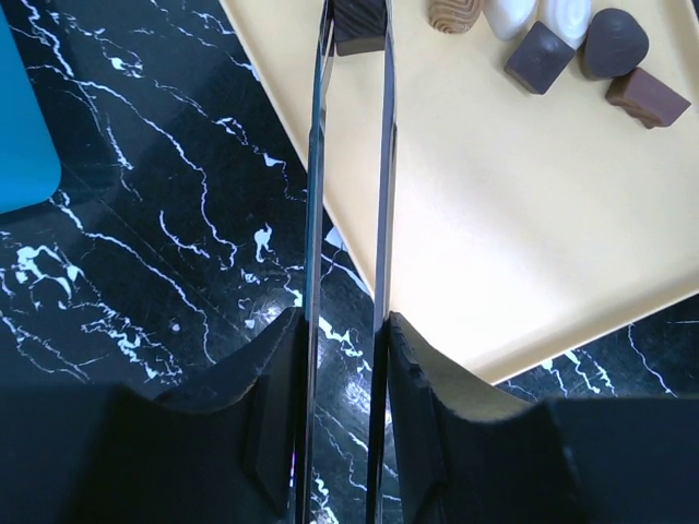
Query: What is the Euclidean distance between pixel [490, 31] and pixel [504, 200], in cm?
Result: 9.4 cm.
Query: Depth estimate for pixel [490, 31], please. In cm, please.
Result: 23.5 cm.
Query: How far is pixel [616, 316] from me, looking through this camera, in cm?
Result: 26.0 cm.
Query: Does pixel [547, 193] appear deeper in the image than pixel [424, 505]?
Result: Yes.
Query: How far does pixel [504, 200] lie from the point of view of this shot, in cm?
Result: 25.2 cm.
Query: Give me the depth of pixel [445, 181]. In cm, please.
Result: 25.0 cm.
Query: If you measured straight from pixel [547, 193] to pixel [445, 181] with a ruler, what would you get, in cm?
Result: 6.1 cm.
